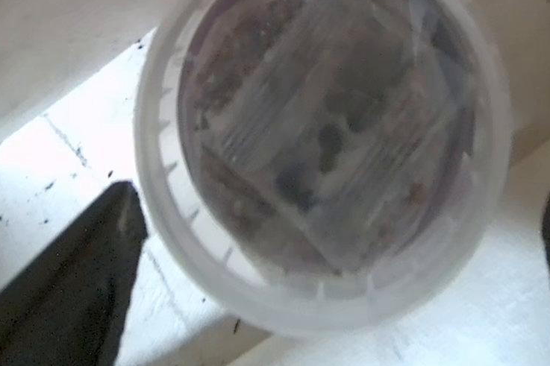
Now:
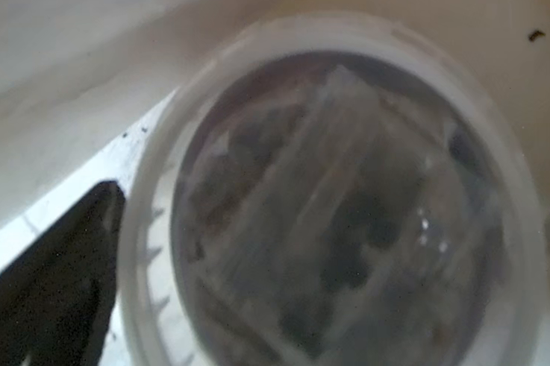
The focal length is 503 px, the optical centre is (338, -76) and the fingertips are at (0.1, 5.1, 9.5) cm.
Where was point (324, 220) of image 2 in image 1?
[317, 97]
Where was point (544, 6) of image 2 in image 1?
out of view
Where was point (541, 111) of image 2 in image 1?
[527, 28]
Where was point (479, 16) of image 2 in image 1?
out of view
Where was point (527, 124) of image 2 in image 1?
[514, 39]
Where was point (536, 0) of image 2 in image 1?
out of view
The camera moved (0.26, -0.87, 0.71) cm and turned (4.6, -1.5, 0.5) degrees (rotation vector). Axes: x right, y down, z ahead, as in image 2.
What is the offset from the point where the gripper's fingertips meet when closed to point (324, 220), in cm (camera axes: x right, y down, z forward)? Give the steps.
Same point in image 1: (317, 97)
Lens distortion: small, but non-square pixels can throw off triangulation
Depth by eye ≈ 8.2 cm
Right of the camera ≈ -0.2 cm
Down from the camera ≈ 4.5 cm
From the fingertips = (right, down, depth) - fingertips = (-0.2, 4.5, 8.2) - (0.1, 5.1, 9.5) = (-0.3, -0.6, -1.3) cm
Is that point where the fingertips would close? maybe
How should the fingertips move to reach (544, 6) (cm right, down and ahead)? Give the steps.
Same point in image 1: out of view, so can't triangulate
Depth by eye ≈ 14.8 cm
Right of the camera ≈ 6.1 cm
Down from the camera ≈ 2.2 cm
From the fingertips = (right, down, depth) - fingertips = (6.1, 2.2, 14.8) - (0.1, 5.1, 9.5) = (6.0, -2.9, 5.3) cm
Is that point where the fingertips would close? no
